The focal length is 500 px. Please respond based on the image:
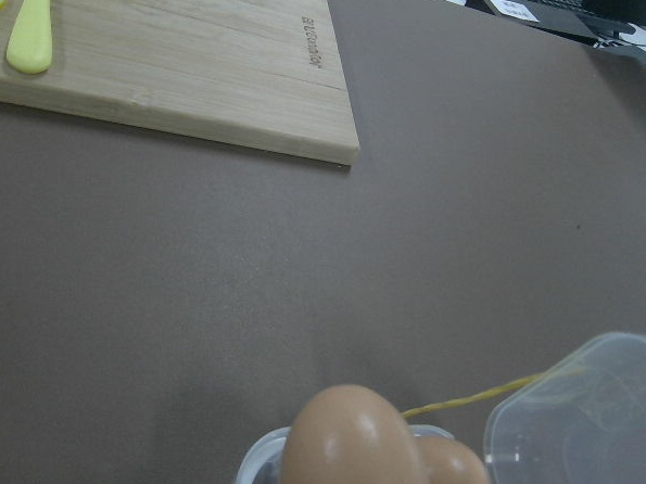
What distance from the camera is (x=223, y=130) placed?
1.040ft

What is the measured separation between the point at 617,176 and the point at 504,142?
0.426ft

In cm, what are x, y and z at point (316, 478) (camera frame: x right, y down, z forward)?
(-0.2, 6.3, 13.4)

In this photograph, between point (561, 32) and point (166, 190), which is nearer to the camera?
point (166, 190)

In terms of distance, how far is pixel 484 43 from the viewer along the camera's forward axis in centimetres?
56.9

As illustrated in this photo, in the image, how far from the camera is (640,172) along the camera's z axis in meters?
0.51

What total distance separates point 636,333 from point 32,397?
37.2 centimetres

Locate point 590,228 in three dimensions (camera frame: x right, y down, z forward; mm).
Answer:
(219, -11, 416)

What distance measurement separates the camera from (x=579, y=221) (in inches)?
16.42

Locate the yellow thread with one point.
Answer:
(481, 395)

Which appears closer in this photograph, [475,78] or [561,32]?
[475,78]

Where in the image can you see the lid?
(579,430)

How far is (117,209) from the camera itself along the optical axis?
26.6cm

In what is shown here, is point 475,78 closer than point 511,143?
No

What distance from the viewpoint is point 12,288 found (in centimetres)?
22.2

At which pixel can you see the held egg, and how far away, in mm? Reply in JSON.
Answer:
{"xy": [351, 446], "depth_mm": 136}

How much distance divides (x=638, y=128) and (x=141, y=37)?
53.9 cm

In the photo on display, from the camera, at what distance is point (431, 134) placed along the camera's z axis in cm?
41.8

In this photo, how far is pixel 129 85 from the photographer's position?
303 millimetres

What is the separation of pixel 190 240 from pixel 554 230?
282 mm
